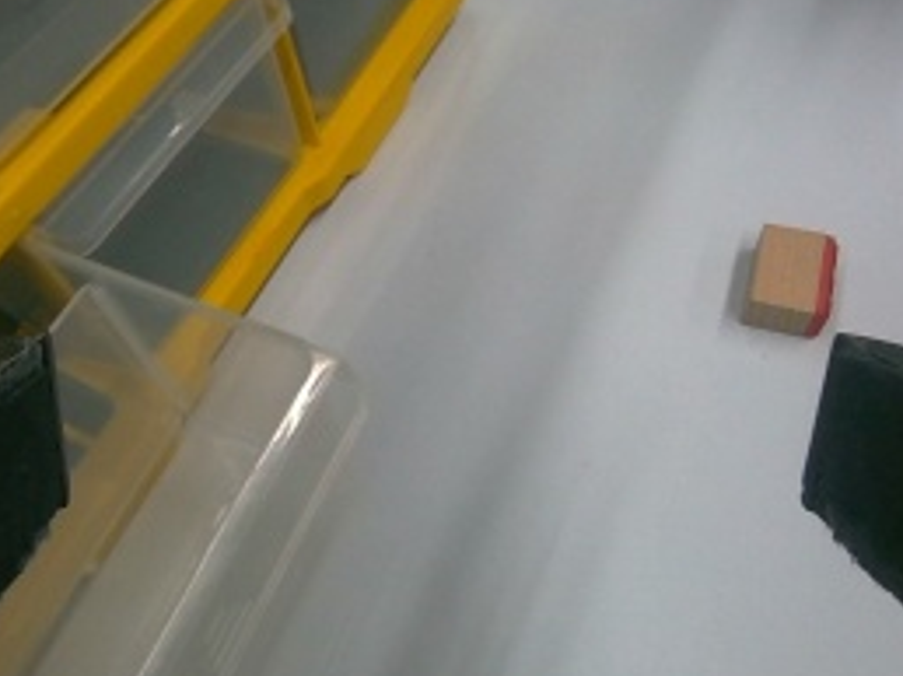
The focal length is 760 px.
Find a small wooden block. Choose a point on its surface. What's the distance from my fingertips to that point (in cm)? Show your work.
Where the fingertips would meet: pixel (432, 359), depth ≈ 11.4 cm
Small wooden block: pixel (785, 302), depth ≈ 25.2 cm
Ahead = object depth - fingertip depth = 25.2 - 11.4 = 13.8 cm
Right of the fingertips ≈ 12.9 cm
Down from the fingertips ≈ -0.9 cm
Distance = √(ahead² + right² + down²) = √(13.8² + 12.9² + (-0.9)²) = 18.9 cm
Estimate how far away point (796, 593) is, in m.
0.217
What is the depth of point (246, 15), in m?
0.243
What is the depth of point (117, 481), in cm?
23.6
